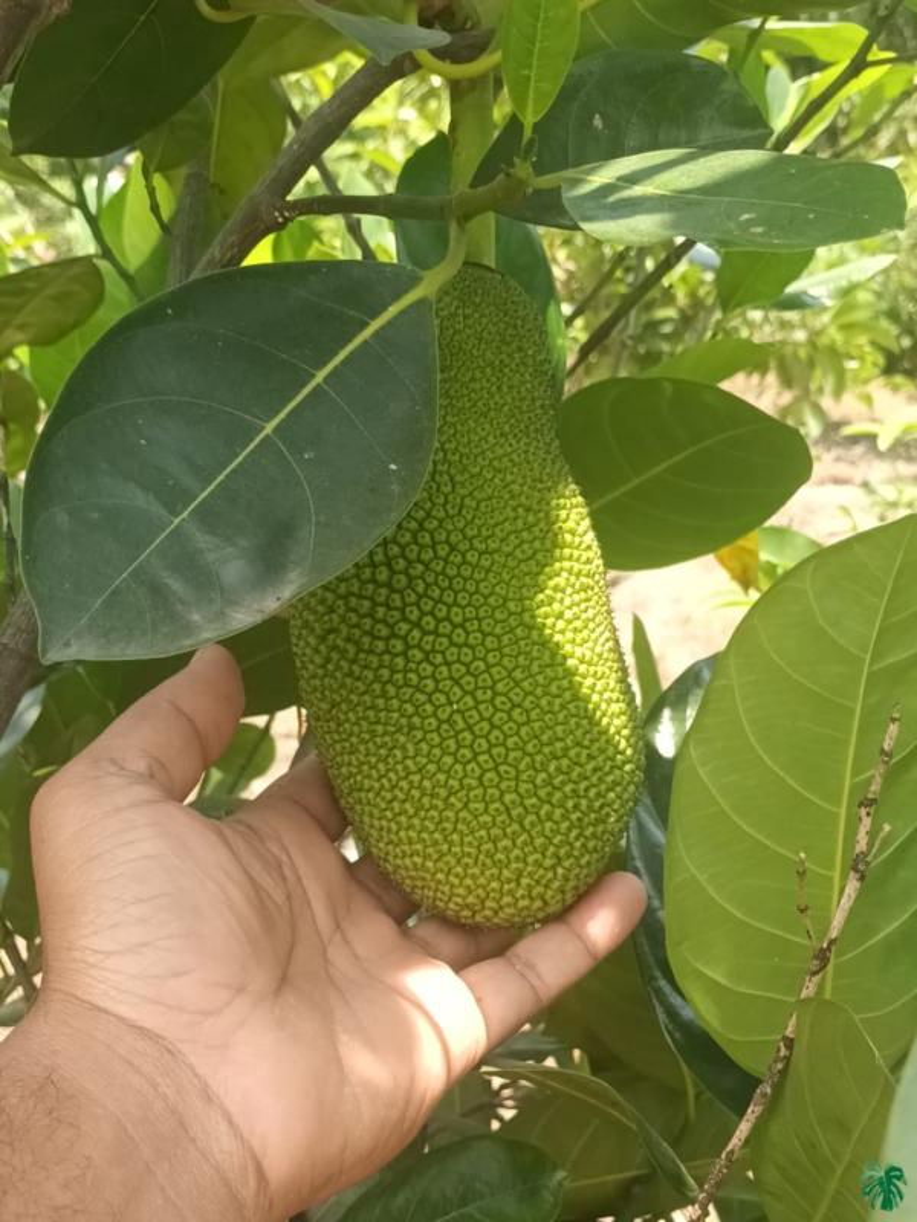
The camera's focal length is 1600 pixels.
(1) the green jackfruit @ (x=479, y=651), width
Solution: 9.6 centimeters
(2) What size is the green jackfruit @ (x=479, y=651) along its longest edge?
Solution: 19.2 centimeters
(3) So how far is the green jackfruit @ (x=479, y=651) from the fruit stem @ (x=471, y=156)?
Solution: 14.8 centimeters
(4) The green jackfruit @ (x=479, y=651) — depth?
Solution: 46.5 centimeters
